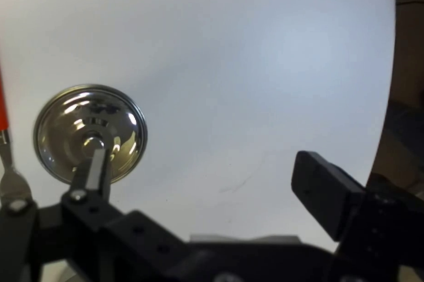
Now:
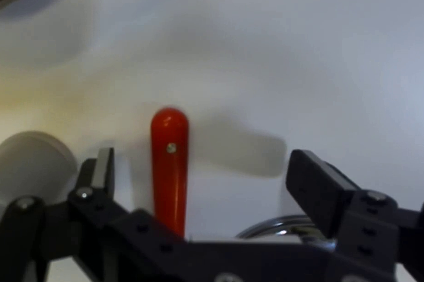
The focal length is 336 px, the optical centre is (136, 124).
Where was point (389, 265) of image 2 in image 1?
on the gripper
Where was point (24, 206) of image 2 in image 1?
on the gripper
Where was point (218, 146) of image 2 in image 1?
[16, 37]
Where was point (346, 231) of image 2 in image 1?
on the gripper
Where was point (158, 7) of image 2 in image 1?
out of view
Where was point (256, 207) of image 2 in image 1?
[52, 81]
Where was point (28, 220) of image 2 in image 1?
on the gripper
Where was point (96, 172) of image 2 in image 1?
on the gripper
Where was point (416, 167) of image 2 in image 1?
[144, 43]
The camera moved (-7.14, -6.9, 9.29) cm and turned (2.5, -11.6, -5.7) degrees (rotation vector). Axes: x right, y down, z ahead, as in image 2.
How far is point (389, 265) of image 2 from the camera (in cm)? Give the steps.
In image 1: it moves with the camera, so can't triangulate
Depth ≈ 8.0 cm
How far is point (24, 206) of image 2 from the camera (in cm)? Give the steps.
In image 1: it moves with the camera, so can't triangulate
Depth ≈ 10.4 cm
